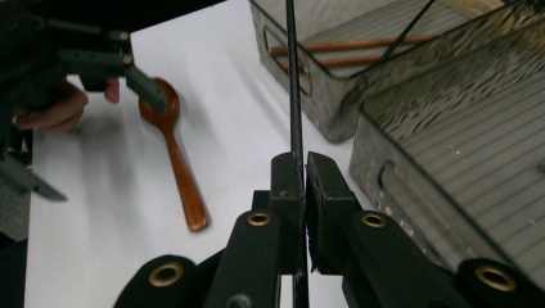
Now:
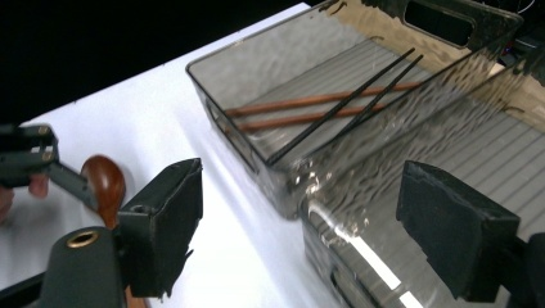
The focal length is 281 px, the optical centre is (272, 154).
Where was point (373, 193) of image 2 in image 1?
[418, 122]
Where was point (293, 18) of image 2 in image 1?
out of view
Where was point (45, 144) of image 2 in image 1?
[123, 50]
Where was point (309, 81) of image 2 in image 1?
[356, 27]
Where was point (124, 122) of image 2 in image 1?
[176, 54]
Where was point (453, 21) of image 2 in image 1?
out of view
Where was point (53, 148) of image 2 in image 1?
[130, 55]
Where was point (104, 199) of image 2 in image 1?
[163, 114]
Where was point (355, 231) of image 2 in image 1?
hidden
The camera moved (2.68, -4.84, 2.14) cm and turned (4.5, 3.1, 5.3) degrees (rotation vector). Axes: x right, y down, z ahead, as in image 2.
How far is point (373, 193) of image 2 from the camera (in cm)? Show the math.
In image 1: (418, 122)
Lens distortion: small
Corrected for the turn = (418, 122) rotated by (-4.5, -3.1, -5.3) degrees = (396, 133)
Shift in y = 133 − 193 = -60 px
Pixels from centre = 133 − 154 = -21 px
Depth = (focal length × move down − pixels from centre × move ahead) ÷ shift = (281 × (-4.84) − (-21) × 2.14) ÷ (-60) = (-1360.04 − (-44.94)) ÷ (-60) = -1315.1 ÷ (-60) = 21.9 cm
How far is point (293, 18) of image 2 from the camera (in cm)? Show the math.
In image 1: out of view, so can't triangulate
Estimated depth ≈ 28.9 cm
